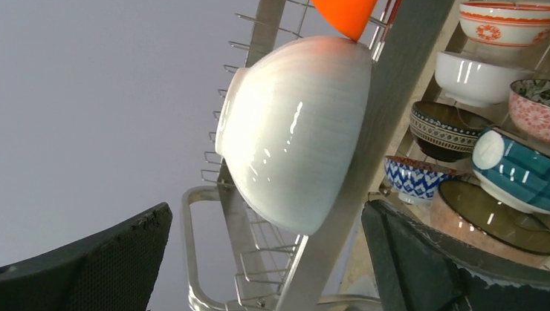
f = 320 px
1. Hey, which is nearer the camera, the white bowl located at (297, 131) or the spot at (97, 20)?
The nearer one is the white bowl located at (297, 131).
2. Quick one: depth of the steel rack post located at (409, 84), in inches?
6.4 in, roughly.
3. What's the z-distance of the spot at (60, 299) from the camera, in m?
About 0.074 m.
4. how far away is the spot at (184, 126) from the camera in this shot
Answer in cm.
Roughly 60.1 cm.
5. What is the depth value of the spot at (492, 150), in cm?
Its depth is about 31.3 cm.
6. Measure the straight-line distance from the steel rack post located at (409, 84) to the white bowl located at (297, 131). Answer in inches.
Approximately 2.7 in.
